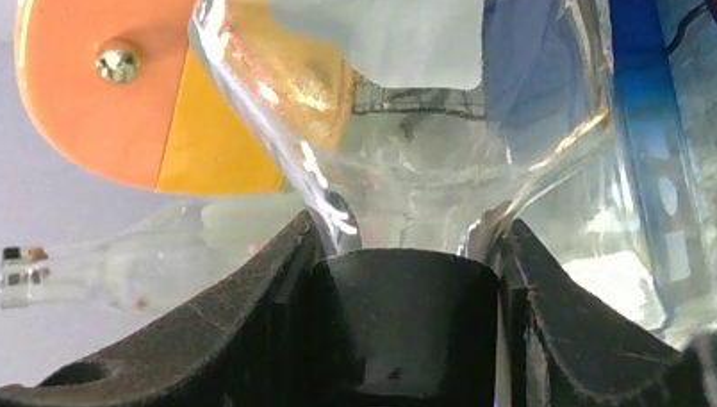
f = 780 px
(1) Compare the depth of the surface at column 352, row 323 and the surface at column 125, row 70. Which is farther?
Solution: the surface at column 125, row 70
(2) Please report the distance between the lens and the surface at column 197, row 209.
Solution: 59.0 centimetres
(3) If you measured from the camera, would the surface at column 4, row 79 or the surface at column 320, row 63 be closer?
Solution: the surface at column 320, row 63
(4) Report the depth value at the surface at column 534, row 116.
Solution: 11.7 centimetres
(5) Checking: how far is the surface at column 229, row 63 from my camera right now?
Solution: 12.0 centimetres
